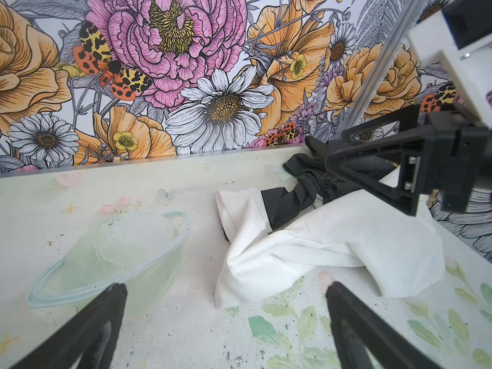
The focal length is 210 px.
Question: Is the white cloth at pixel [355, 232] less than 20 centimeters from where the fingers end?
Answer: no

